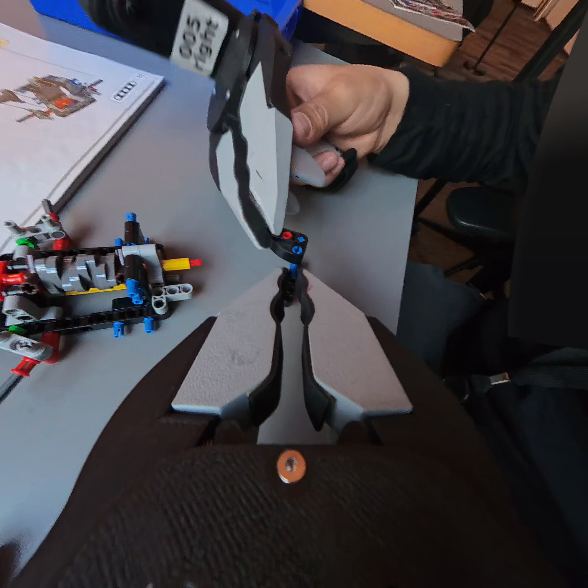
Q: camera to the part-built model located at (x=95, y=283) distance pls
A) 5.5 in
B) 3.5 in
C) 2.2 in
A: A) 5.5 in
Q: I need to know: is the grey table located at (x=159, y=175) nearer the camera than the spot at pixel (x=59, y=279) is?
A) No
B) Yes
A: A) No
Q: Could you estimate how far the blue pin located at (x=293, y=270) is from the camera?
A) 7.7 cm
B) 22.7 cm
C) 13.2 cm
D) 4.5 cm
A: C) 13.2 cm
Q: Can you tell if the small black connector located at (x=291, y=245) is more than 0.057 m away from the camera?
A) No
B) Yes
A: B) Yes
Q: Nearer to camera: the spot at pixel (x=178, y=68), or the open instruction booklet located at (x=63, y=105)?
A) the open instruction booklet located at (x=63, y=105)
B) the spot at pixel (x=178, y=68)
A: A) the open instruction booklet located at (x=63, y=105)
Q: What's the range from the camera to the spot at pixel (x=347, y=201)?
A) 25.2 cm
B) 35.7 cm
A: A) 25.2 cm
